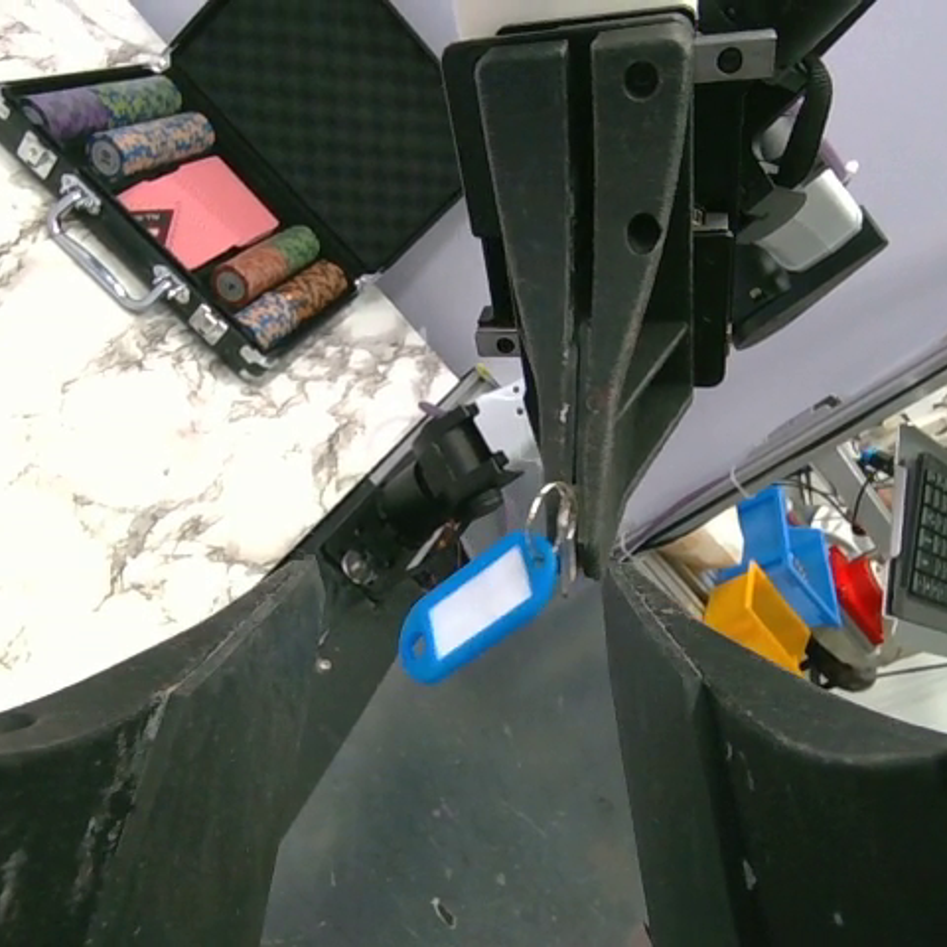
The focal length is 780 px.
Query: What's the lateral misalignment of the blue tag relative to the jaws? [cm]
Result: Right by 0.8 centimetres
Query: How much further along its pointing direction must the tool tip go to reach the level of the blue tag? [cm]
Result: Approx. 0.8 centimetres
